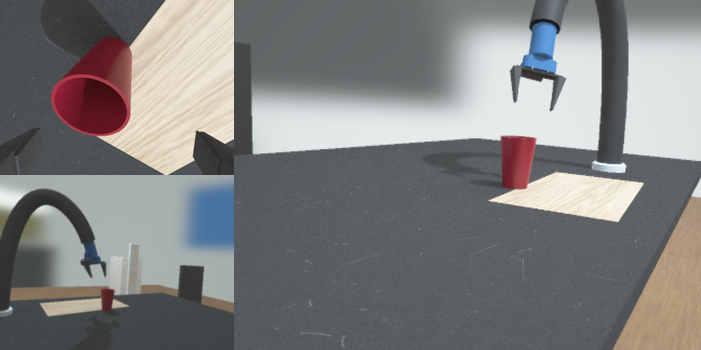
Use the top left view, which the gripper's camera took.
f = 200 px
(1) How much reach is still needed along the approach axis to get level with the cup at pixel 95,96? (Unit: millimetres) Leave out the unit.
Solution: 132
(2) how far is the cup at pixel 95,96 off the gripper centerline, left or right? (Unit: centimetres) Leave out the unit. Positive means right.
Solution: -2.7
